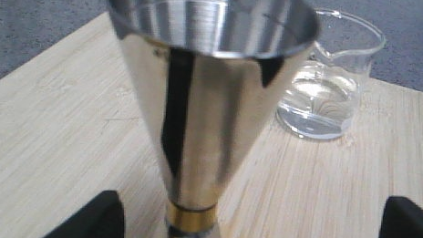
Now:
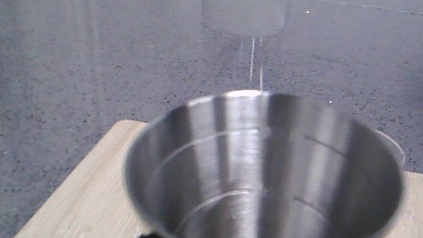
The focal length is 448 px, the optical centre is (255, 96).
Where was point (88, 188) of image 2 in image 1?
[78, 52]
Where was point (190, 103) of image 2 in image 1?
moved
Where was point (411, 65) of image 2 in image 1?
[415, 7]
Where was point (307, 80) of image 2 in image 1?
hidden
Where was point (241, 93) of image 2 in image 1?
moved
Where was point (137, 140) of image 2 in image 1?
moved
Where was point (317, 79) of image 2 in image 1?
[318, 6]
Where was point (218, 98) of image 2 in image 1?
moved
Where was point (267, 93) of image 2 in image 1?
moved
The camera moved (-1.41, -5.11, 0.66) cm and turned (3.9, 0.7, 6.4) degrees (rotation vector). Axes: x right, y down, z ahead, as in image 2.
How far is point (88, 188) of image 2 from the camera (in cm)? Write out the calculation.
In image 1: (78, 52)
Lens distortion: small
With the camera's turn undone = (78, 52) rotated by (-3.9, -0.7, -6.4) degrees = (70, 103)
Shift in y = 103 − 188 = -85 px
Pixels from centre = 103 − 96 = 7 px
Depth = (focal length × move down − pixels from centre × move ahead) ÷ shift = (448 × (-5.11) − 7 × 0.66) ÷ (-85) = (-2289.28 − 4.62) ÷ (-85) = -2293.9 ÷ (-85) = 27.0 cm
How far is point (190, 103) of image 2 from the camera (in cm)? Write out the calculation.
In image 1: it moved, so can't triangulate
Depth ≈ 11.3 cm
